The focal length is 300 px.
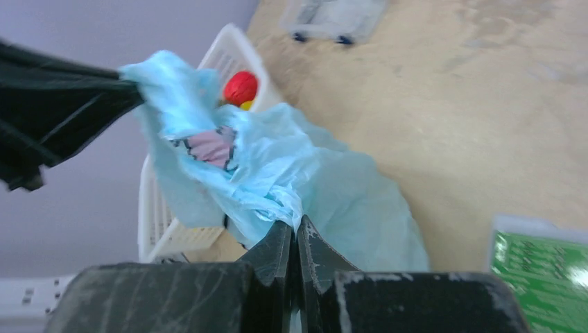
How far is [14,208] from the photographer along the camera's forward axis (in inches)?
22.48

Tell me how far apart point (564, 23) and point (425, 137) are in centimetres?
13.2

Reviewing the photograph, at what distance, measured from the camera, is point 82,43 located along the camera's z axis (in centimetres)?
58.7

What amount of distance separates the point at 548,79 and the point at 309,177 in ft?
0.722

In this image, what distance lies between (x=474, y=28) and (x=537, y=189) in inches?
6.65

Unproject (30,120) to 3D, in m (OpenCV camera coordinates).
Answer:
(-0.167, -0.031, 0.185)

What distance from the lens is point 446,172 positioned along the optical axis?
265 mm

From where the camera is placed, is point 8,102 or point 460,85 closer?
point 8,102

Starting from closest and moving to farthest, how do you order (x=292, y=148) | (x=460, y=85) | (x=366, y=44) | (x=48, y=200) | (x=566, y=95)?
(x=292, y=148) → (x=566, y=95) → (x=460, y=85) → (x=366, y=44) → (x=48, y=200)

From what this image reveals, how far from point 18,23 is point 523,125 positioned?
77.0 centimetres

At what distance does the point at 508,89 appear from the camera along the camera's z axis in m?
0.249

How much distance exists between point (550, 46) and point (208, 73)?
263 mm

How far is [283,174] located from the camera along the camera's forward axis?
13.7cm

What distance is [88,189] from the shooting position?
0.638 meters

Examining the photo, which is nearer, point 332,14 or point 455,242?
point 455,242

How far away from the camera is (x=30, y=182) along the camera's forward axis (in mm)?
192

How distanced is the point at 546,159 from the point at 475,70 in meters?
0.104

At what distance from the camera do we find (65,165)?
1.988 feet

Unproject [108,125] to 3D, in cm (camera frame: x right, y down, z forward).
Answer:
(-14.2, -3.4, 22.1)

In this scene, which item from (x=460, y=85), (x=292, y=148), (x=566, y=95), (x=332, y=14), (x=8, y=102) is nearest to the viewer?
(x=292, y=148)

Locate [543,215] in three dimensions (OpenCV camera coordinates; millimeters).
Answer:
(169, 31, 207)

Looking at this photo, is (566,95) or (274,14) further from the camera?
(274,14)

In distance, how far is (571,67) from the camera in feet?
0.728
